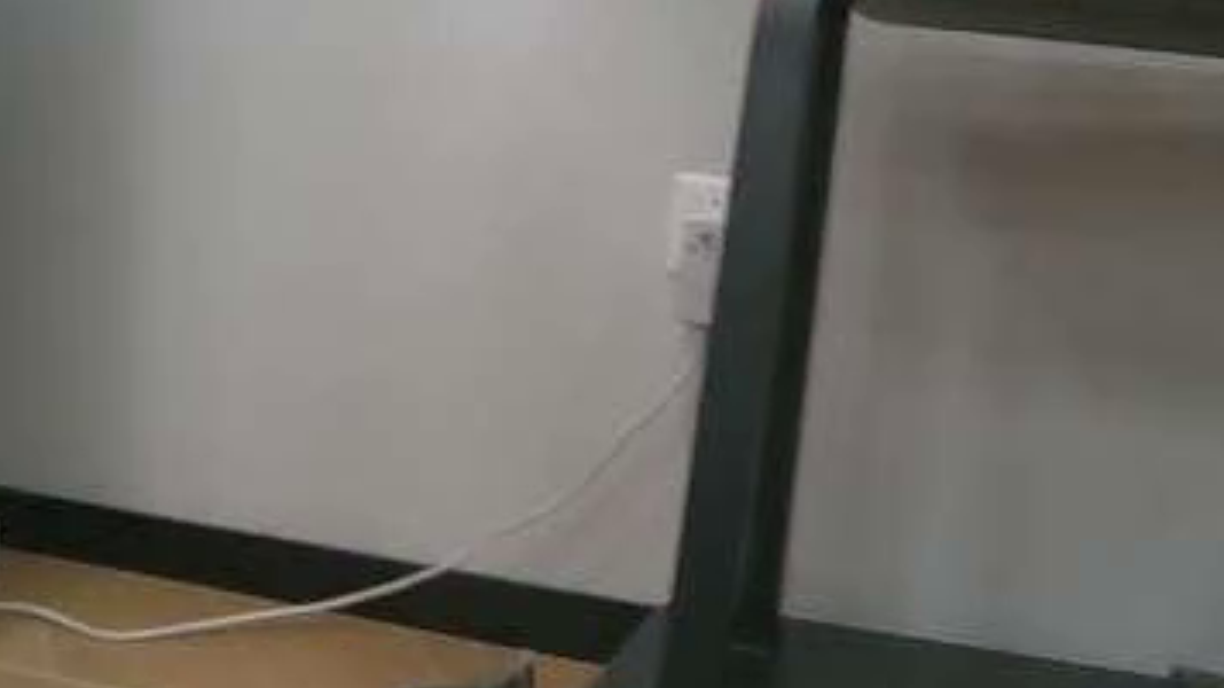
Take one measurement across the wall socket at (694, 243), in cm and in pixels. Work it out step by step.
Actual span: about 12.3 cm
Edges: (686, 320), (702, 173)
Span in pixels = sqrt((702 - 686)^2 + (320 - 173)^2) = 148 px
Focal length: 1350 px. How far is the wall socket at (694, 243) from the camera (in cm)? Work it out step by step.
Depth = focal length * actual span / span in pixels = 1350 * 12.3 / 148 = 112.2 cm
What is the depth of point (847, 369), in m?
1.12
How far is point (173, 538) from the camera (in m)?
1.27
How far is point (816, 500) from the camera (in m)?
1.13
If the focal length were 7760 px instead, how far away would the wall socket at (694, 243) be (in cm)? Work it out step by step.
Depth = focal length * actual span / span in pixels = 7760 * 12.3 / 148 = 644.9 cm
